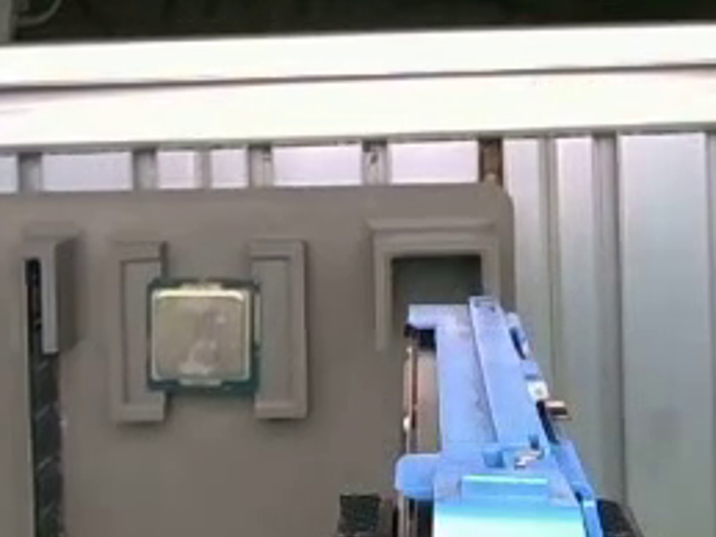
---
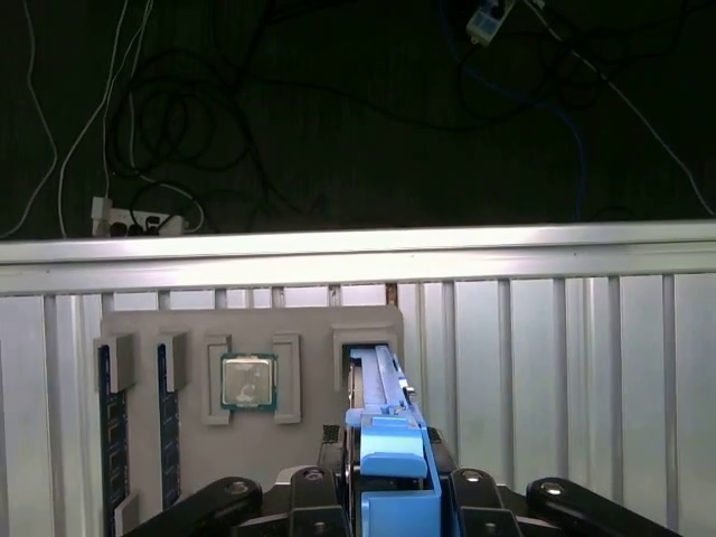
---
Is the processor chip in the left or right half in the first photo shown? left
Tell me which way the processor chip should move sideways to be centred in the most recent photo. right
